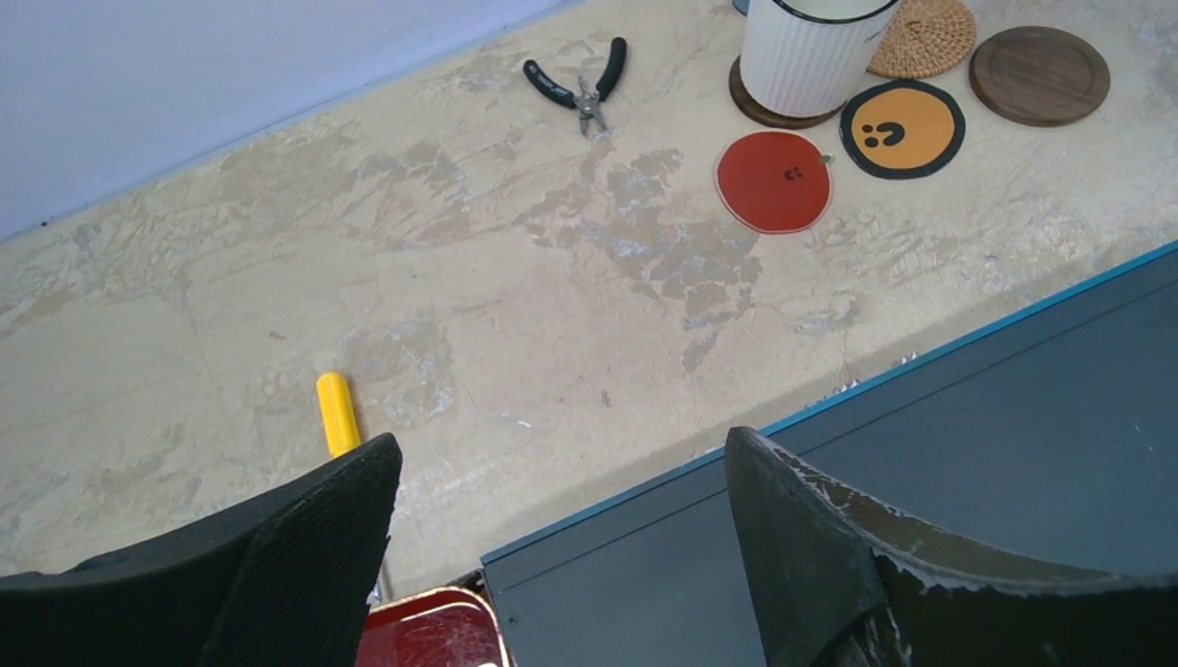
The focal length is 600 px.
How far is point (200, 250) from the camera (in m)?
0.455
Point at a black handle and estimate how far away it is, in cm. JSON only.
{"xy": [553, 91], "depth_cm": 46.3}
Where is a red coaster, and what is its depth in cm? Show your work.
Position in the image: (771, 167)
Edges: (716, 182), (830, 182)
Size in pixels = 830 - 716 = 114 px
Real size: about 7.9 cm
Distance from the camera = focal length * real size / size in pixels = 600 * 7.9 / 114 = 41.6 cm
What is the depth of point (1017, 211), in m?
0.393
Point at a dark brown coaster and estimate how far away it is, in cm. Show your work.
Position in the image: (1041, 75)
Edges: (970, 76), (1109, 76)
Size in pixels = 1109 - 970 = 139 px
Real size: about 9.2 cm
Distance from the camera = focal length * real size / size in pixels = 600 * 9.2 / 139 = 39.7 cm
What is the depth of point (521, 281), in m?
0.414
